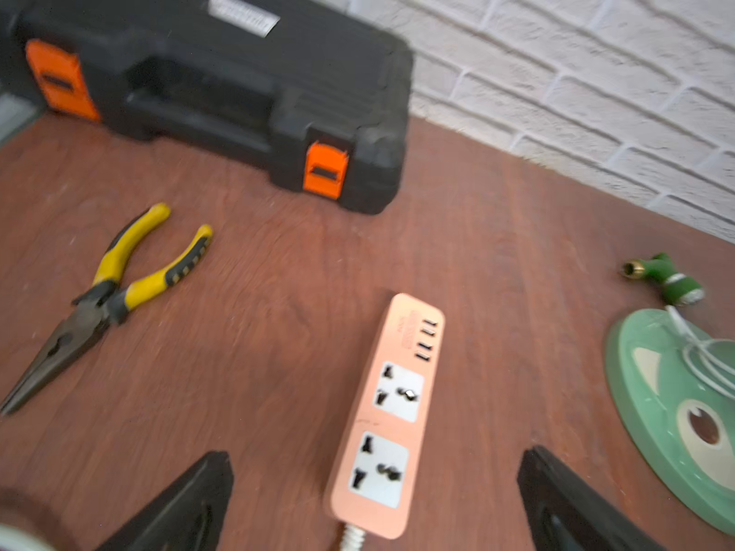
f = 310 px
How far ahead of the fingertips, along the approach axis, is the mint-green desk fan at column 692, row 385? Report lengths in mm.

173 mm

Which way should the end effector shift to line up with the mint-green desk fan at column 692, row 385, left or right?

right

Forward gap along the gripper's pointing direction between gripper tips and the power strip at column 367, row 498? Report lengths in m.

0.050 m

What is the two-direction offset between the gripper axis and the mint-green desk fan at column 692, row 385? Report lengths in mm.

right by 320 mm and down by 142 mm

